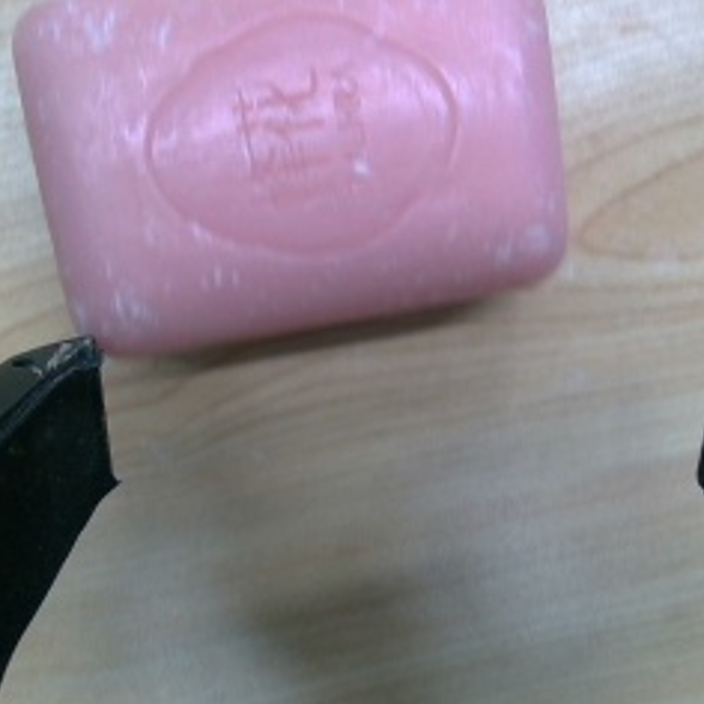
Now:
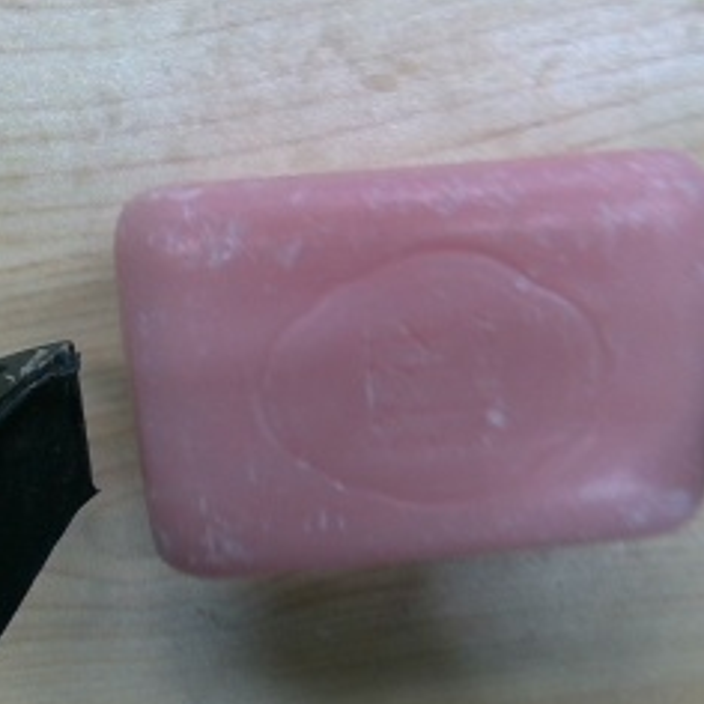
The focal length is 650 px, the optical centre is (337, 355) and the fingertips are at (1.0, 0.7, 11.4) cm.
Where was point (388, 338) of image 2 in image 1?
[257, 102]
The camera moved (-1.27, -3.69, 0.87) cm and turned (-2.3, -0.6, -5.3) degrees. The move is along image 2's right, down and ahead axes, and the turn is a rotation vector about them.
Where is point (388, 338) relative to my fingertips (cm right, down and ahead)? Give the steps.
Same point in image 1: (257, 102)
Lens distortion: small
With the camera's turn undone = (257, 102) rotated by (2.3, 0.6, 5.3) degrees = (288, 66)
Shift in y = 66 - 338 = -272 px
Pixels from centre = 66 - 355 = -289 px
Depth = (focal length * move down - pixels from centre * move ahead) / shift = (650 * (-3.69) - (-289) * 0.87) / (-272) = (-2398.5 - (-251.43)) / (-272) = -2147.07 / (-272) = 7.9 cm
Right of the camera = (x - centre x) * depth / focal length = (388 - 337) * 7.9 / 650 = 0.6 cm
Down from the camera = (y - centre y) * depth / focal length = (338 - 355) * 7.9 / 650 = -0.2 cm
From the fingertips = (right, down, depth) - fingertips = (0.6, -0.2, 7.9) - (1.0, 0.7, 11.4) = (-0.4, -0.9, -3.5) cm
Between the fingers? no
